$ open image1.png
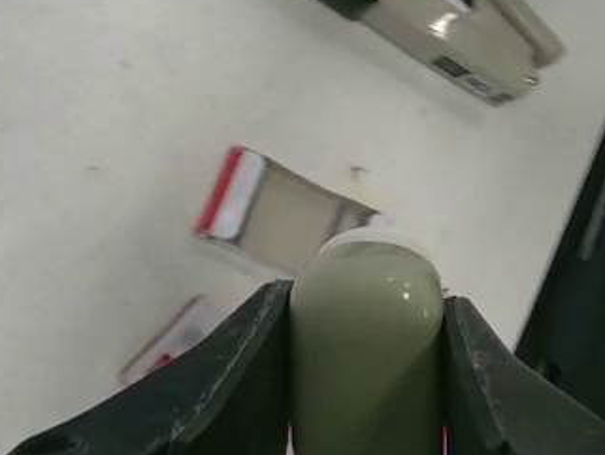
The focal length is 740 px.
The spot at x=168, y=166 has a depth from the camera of eleven inches.
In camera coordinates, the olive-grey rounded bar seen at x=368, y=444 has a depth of five inches.
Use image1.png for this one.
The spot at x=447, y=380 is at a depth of five inches.
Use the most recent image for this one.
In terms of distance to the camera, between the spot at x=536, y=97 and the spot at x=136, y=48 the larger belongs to the spot at x=536, y=97.
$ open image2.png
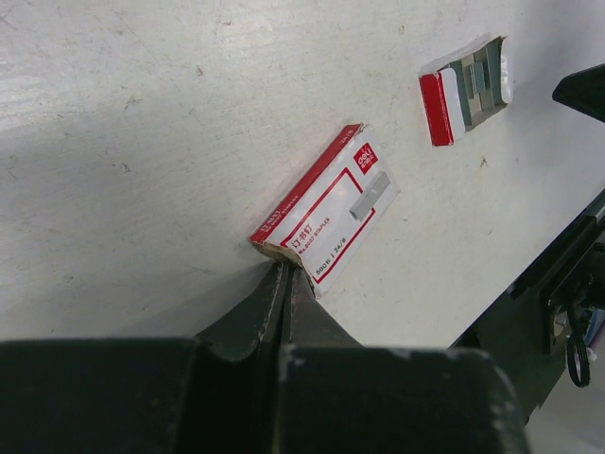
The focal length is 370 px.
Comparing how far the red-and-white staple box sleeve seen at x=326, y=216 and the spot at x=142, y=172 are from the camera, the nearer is the spot at x=142, y=172.
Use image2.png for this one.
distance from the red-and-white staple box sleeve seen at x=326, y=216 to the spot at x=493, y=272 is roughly seven inches
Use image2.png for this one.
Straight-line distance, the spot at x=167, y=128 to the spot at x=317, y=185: two inches.
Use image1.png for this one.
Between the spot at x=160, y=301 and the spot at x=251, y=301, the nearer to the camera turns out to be the spot at x=251, y=301.
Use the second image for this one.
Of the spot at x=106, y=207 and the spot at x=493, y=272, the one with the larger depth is the spot at x=493, y=272.
